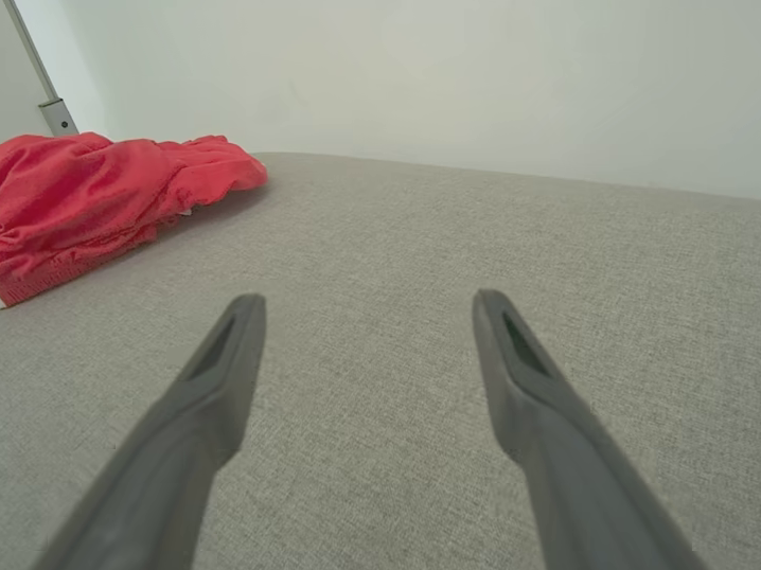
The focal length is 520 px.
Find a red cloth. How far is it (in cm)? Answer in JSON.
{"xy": [64, 199], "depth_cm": 36.3}
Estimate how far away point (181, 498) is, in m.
0.070
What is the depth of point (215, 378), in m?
0.086
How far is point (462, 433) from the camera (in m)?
0.203
